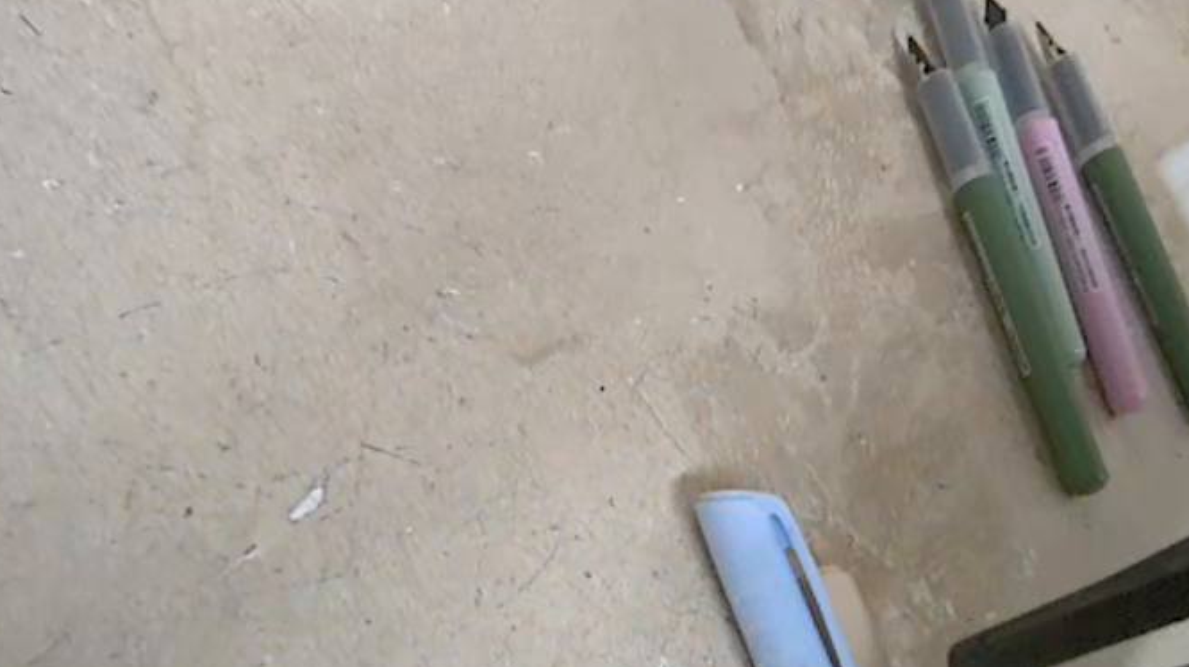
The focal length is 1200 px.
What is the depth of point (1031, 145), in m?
0.333
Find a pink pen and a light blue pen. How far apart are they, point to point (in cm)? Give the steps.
Pink pen: pixel (1075, 238), depth ≈ 32.4 cm
Light blue pen: pixel (766, 571), depth ≈ 22.1 cm
Difference across the image ≈ 11.6 cm
Depth difference = 32.4 - 22.1 = 10.3 cm
Straight-line distance = √(difference across the image² + depth difference²) = √(11.6² + 10.3²) = 15.5 cm
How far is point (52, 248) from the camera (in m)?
0.185
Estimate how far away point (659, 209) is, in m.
0.257
